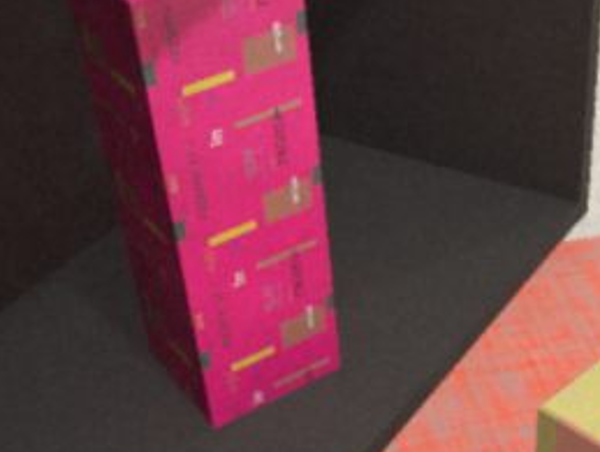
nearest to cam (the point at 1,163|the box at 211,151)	the box at 211,151
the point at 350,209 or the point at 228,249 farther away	the point at 350,209
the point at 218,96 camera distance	43.7 centimetres
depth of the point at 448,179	68.8 centimetres
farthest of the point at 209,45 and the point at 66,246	the point at 66,246
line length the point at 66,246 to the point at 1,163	7.8 centimetres
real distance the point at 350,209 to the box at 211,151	23.3 centimetres
